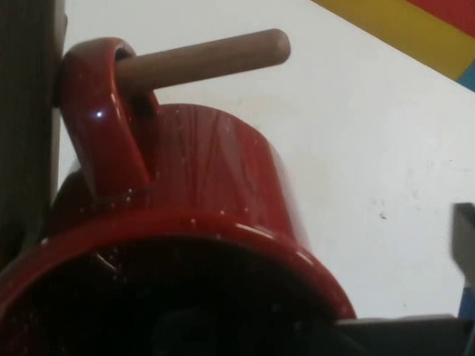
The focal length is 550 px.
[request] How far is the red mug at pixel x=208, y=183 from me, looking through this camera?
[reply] Looks like 13.9 centimeters.
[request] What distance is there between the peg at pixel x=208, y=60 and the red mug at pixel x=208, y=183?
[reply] I get 3.1 centimeters.
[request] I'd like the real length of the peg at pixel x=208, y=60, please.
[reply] It measures roughly 4.4 centimeters.
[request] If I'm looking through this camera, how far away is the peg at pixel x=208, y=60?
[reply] It's roughly 13.5 centimeters from the lens.
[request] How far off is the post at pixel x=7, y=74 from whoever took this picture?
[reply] About 12.3 centimeters.
